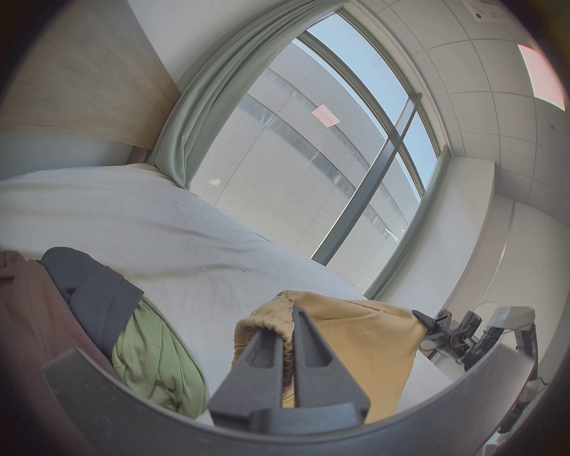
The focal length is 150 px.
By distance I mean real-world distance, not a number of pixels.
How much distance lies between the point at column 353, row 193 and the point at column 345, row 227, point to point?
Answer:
36 cm
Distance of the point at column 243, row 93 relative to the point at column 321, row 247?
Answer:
138 cm
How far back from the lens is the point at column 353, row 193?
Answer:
142 cm
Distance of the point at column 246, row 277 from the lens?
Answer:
44 cm
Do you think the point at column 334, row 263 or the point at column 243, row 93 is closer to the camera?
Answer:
The point at column 243, row 93
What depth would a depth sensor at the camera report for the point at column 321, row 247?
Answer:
147 cm
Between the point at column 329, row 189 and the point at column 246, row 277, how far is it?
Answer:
112 cm
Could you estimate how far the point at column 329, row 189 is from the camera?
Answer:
130 cm
